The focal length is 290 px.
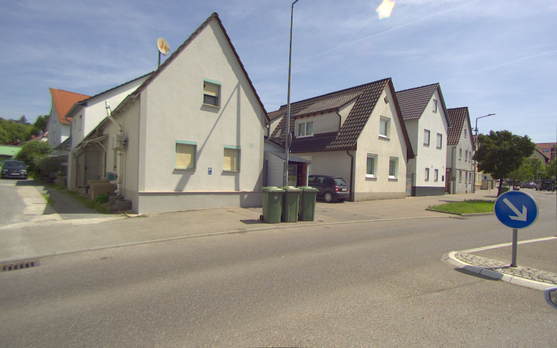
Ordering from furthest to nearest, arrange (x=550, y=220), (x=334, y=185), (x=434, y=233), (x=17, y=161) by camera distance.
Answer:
(x=17, y=161)
(x=334, y=185)
(x=550, y=220)
(x=434, y=233)

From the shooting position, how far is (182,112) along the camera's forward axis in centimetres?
1012

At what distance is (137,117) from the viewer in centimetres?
918

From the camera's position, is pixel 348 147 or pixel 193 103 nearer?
pixel 193 103

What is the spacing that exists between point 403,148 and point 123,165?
57.9 feet

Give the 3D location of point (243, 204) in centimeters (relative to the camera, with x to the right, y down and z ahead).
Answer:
(-149, 110, 1138)

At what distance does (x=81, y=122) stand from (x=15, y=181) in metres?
5.41

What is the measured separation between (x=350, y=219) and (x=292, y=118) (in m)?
15.0

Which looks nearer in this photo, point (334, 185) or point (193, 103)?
point (193, 103)

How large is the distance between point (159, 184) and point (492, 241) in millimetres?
9559

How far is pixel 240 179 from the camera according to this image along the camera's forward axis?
11.7 meters

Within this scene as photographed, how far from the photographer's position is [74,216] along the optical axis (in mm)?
7997

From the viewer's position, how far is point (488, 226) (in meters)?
8.71

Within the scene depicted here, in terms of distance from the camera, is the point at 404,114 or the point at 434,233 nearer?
the point at 434,233

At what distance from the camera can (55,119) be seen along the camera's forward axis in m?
35.8

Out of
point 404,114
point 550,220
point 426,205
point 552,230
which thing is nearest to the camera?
point 552,230

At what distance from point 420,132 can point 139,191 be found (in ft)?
69.7

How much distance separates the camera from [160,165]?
9.68 metres

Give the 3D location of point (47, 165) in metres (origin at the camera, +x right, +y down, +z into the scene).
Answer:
(-15.50, -0.70, 18.99)

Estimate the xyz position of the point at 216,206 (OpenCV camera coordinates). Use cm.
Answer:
(-235, 109, 1053)

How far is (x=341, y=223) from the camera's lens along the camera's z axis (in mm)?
8719

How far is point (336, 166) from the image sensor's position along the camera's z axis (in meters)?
17.7

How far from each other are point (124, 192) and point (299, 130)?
13.1 metres
